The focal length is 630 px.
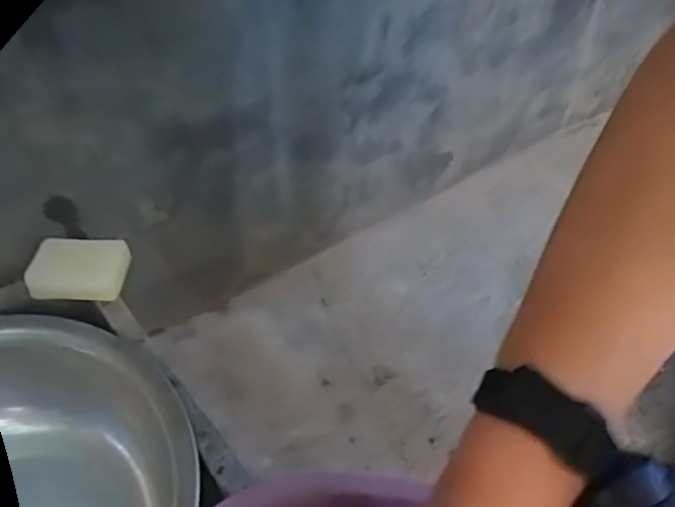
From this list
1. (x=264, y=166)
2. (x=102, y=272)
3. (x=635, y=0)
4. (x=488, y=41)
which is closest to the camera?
(x=102, y=272)

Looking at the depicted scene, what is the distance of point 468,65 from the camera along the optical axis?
1.191 metres

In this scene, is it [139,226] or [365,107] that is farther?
[365,107]

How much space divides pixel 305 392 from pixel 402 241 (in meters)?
0.406

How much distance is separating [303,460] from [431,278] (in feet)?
1.507

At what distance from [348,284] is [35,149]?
2.113 feet

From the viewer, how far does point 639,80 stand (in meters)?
0.296

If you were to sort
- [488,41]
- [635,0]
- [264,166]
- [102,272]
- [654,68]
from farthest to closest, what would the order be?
[635,0], [488,41], [264,166], [102,272], [654,68]

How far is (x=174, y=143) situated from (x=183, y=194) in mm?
87

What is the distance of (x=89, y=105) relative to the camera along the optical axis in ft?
2.501

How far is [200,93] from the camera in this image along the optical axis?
2.846 feet

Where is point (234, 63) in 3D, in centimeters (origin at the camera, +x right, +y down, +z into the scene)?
(-14.3, -26.3, 86.9)

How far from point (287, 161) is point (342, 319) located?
31.5cm

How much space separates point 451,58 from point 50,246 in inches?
30.75

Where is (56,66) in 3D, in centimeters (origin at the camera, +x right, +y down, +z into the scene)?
(-30.5, -20.3, 67.9)

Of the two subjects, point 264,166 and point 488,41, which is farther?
point 488,41

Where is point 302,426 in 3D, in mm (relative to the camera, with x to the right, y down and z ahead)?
(-57, 279, 1014)

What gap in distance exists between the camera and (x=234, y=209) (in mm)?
1052

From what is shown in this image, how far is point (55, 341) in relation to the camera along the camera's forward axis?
62.7 centimetres

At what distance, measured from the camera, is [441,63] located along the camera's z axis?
1130 mm

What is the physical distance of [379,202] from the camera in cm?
128.8

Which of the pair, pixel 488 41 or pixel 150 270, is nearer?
pixel 150 270

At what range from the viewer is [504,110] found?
136.5 centimetres
